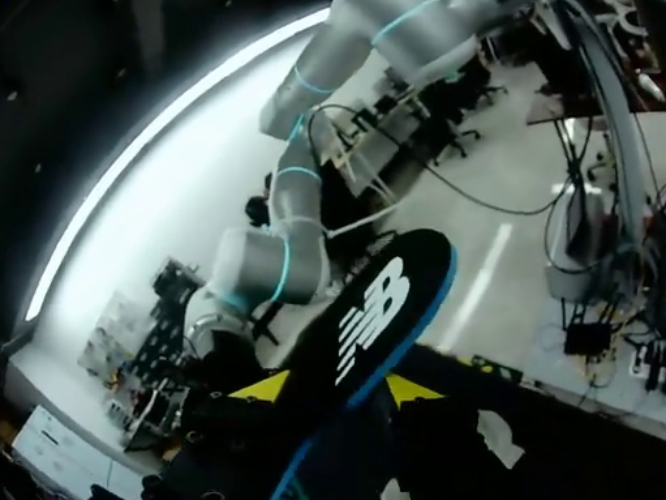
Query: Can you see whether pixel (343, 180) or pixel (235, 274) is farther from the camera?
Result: pixel (343, 180)
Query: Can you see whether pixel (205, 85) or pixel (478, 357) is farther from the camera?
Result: pixel (205, 85)
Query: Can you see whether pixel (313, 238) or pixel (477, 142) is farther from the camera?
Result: pixel (477, 142)
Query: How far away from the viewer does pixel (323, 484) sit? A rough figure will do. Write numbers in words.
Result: thirty-nine centimetres
